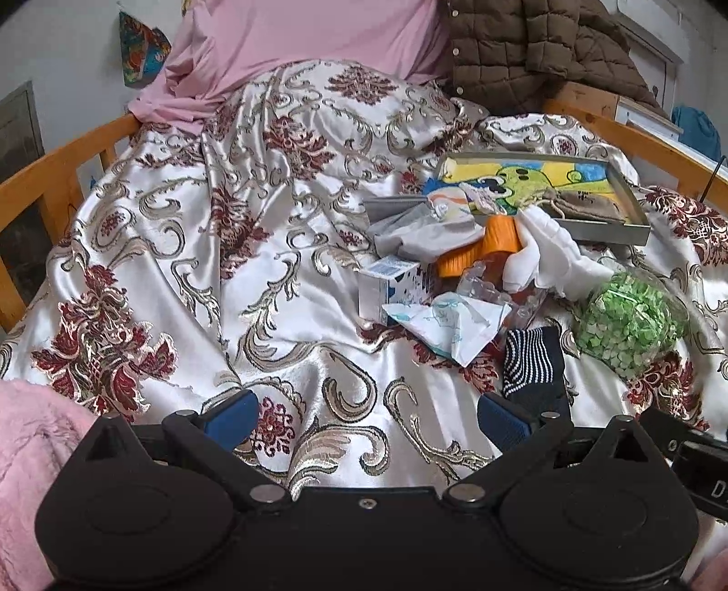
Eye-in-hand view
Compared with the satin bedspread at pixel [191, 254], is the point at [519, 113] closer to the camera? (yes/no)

no

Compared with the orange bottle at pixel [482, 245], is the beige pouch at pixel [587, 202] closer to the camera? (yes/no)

no

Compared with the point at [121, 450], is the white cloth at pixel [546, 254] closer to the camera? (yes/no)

no

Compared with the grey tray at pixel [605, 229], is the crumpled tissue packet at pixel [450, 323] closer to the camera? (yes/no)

yes

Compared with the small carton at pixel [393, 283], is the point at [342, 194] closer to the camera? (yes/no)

no

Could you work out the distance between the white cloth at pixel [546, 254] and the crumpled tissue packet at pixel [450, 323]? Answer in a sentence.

The distance separating the white cloth at pixel [546, 254] and the crumpled tissue packet at pixel [450, 323] is roughly 4.8 in.

